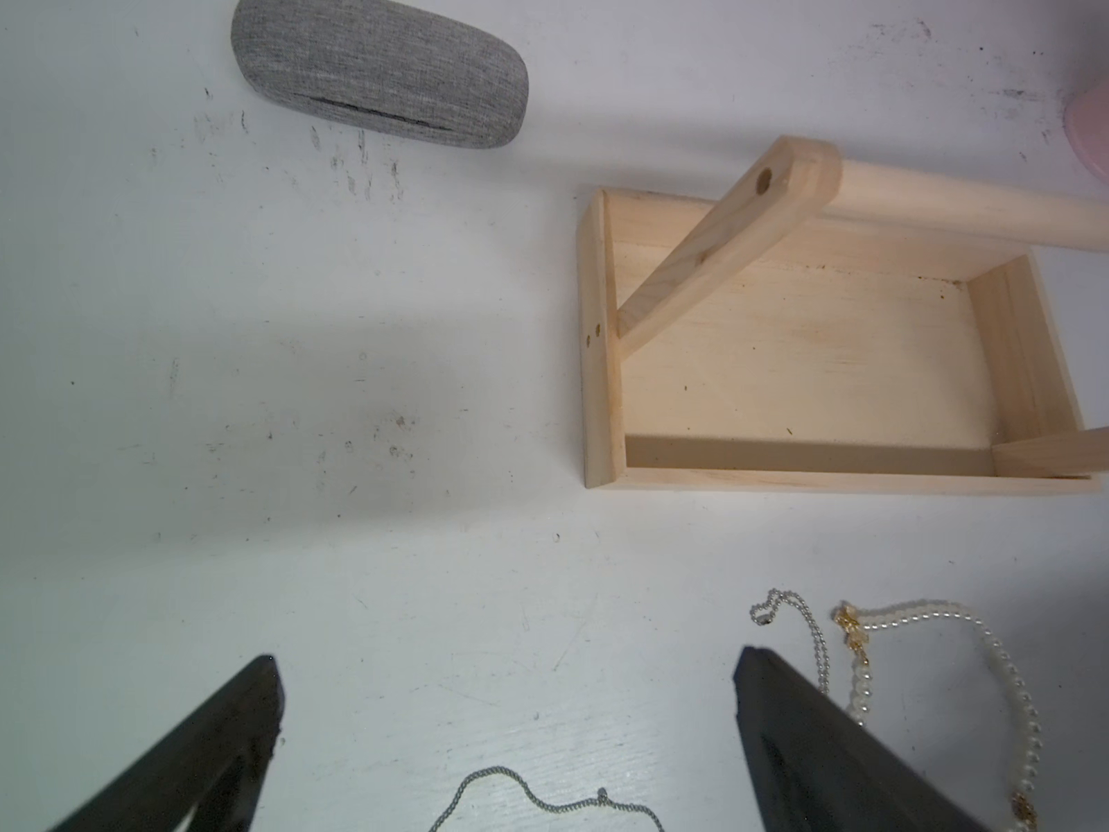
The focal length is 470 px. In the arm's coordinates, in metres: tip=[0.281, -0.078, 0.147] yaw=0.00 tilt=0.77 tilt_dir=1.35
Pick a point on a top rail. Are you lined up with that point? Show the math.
Top rail: pixel (983, 215)
Going straight down, the gripper lands at: (459, 604)
Error right in the image ≈ 0.147 m
Error up in the image ≈ 0.115 m
Image right, in the arm's axes = (cos(yaw), sin(yaw)) = (cos(0.00), sin(0.00)) = (1.000, 0.000)
Image up, in the arm's axes = (-sin(yaw), cos(yaw)) = (0.000, 1.000)
Move = error right * image right + error up * image up = 0.147 * (1.000, 0.000) + 0.115 * (0.000, 1.000) = (0.147, 0.115) m
Target = tip + move = (0.281, -0.078) + (0.147, 0.115) = (0.428, 0.037) m
Length of the move = sqrt(0.147^2 + 0.115^2) = 0.187 m
Lined up (within 0.02 m)? 0.187 >= 0.02, so no
